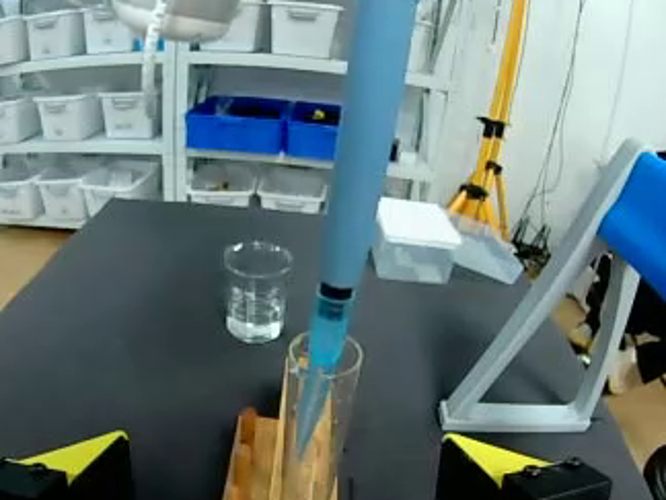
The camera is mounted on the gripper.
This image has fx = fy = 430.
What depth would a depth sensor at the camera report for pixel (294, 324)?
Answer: 18.0 in.
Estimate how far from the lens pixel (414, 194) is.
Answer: 91.8 in.
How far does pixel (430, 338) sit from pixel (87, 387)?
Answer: 14.0 in.
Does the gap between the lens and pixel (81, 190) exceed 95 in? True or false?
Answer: False.
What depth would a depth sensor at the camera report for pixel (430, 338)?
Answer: 18.3 in.
